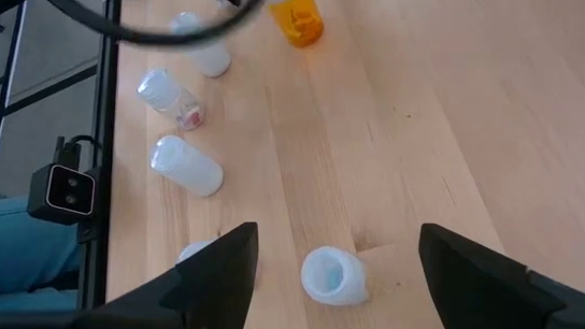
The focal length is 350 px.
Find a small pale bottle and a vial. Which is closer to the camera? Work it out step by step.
Small pale bottle: pixel (179, 161), depth ≈ 27.1 cm
Vial: pixel (162, 94), depth ≈ 30.8 cm
Compare the depths: 27.1 < 30.8
Closer to the camera: small pale bottle
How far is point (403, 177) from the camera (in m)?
0.265
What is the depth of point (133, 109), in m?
0.398
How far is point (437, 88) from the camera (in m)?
0.282
